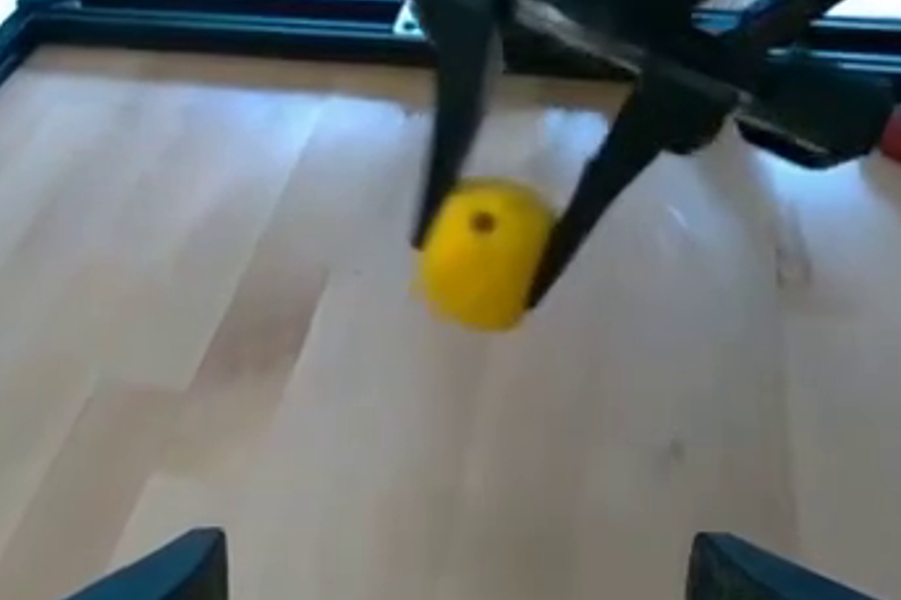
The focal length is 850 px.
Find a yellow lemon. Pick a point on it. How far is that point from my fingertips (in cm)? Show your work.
Where the fingertips would meet: at (463, 574), depth ≈ 11.0 cm
Yellow lemon: at (485, 244), depth ≈ 28.1 cm
Forward = object depth − fingertip depth = 28.1 − 11.0 = 17.1 cm
Right of the fingertips ≈ 2.3 cm
Down from the fingertips ≈ -7.9 cm
Straight-line distance = √(forward² + right² + down²) = √(17.1² + 2.3² + (-7.9)²) = 19.0 cm
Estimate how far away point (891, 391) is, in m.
0.401
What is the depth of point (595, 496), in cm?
37.4
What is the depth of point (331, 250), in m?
0.487
